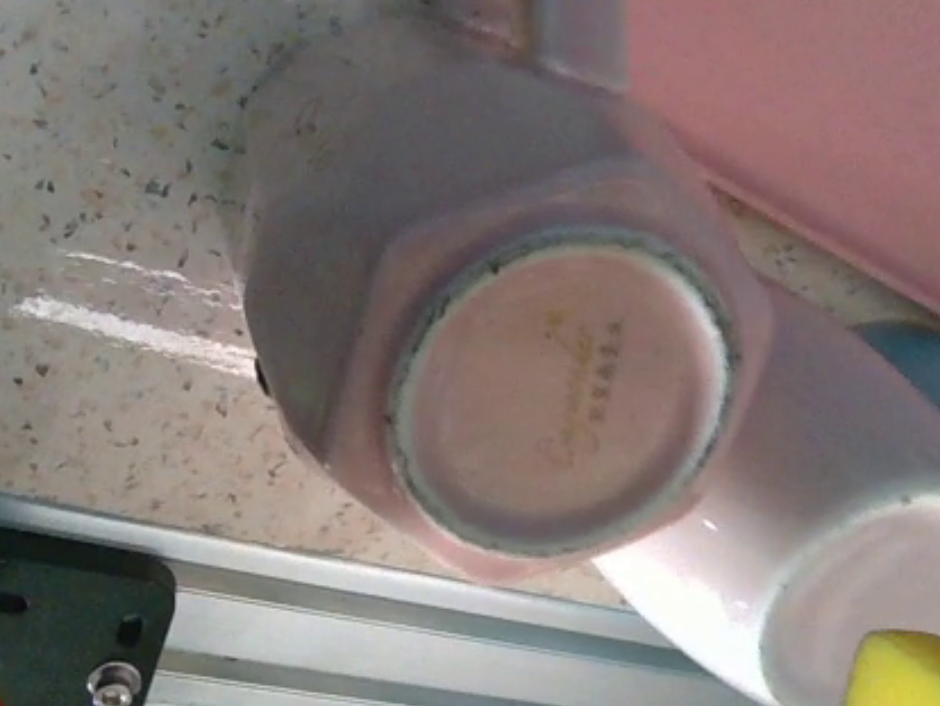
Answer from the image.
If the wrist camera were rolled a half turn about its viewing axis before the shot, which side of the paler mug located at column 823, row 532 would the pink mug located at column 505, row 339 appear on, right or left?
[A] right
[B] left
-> A
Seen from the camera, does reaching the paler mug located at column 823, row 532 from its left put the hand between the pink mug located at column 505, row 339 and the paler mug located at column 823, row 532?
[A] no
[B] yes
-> B
